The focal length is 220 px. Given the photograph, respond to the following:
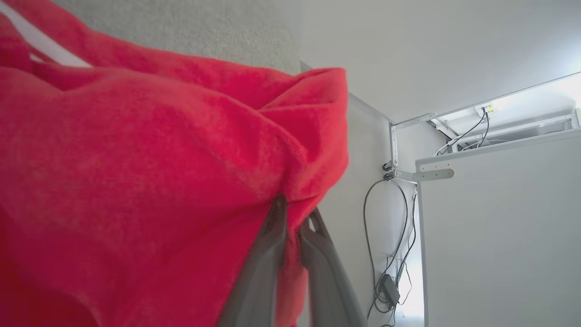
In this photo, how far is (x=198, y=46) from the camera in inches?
7.53

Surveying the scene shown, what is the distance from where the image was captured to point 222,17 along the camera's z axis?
21.9cm

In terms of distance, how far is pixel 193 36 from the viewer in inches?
7.49

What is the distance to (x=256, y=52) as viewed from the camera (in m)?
0.246

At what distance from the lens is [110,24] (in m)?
0.146

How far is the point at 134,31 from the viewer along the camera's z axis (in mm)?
157

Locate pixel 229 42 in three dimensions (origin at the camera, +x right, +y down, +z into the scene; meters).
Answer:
(-0.059, -0.119, 0.219)

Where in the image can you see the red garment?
(136,158)

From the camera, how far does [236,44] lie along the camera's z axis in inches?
8.90

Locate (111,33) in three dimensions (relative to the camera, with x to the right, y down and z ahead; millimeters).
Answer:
(-120, -88, 146)

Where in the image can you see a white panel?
(499, 227)

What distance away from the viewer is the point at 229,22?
22.5 cm
